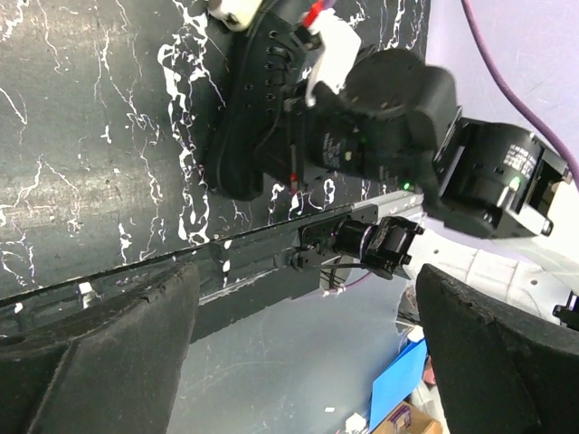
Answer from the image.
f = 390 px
1. What's the depth of pixel [493, 190] in this frame (millimetres)?
Roughly 272 millimetres.
2. Please report the distance between the lens and pixel [42, 252]. Give it in millimetres.
Its depth is about 355 millimetres.
3. is pixel [532, 161] more distant from the lens than pixel [33, 345]
Return a boolean.
True
4. is the camera less than 200 millimetres away from pixel [135, 124]
Return a boolean.
False
5. Pixel [33, 345] from pixel [42, 252], distance (millimetres)?
It's about 332 millimetres.
6. How far does pixel [71, 60] lie from the point of view of this shot (millimetres)?
Estimated at 338 millimetres.
7. Find the depth of pixel [53, 400]. Give it in millimetres.
It's 67 millimetres away.
